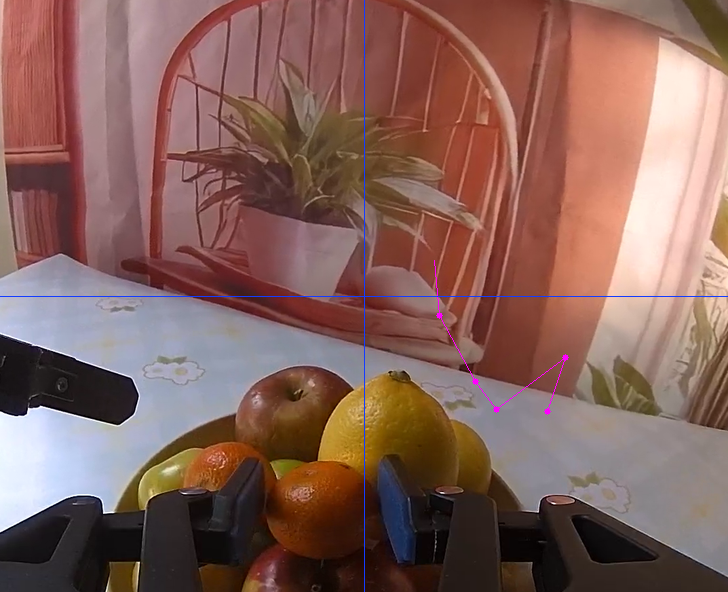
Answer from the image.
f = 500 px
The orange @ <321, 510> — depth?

121 mm

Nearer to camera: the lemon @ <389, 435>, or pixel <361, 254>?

the lemon @ <389, 435>

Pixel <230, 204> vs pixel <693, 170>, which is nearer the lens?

pixel <693, 170>

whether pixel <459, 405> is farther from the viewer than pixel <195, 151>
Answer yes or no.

no

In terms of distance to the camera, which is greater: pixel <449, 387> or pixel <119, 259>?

pixel <119, 259>

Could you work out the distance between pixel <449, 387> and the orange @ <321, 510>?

269 mm

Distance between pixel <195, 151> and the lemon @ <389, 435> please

473 mm

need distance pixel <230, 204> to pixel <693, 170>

480 mm

